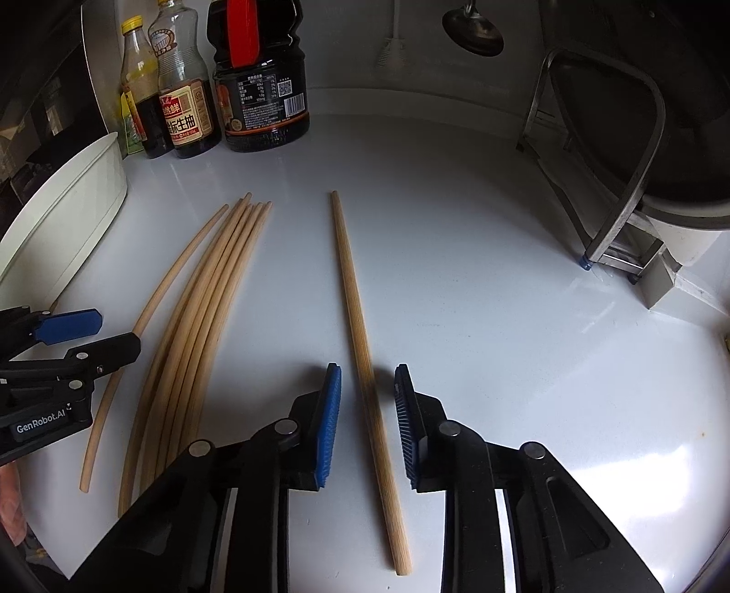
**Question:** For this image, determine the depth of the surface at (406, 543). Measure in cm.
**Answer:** 8.7 cm

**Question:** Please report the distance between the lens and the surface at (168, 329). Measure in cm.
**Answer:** 13.3 cm

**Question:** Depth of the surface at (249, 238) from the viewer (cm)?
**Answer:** 17.2 cm

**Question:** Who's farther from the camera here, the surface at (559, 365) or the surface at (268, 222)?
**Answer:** the surface at (268, 222)

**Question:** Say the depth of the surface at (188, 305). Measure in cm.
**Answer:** 13.9 cm

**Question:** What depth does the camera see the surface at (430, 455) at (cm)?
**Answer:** 7.1 cm

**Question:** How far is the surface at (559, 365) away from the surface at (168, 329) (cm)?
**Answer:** 22.7 cm

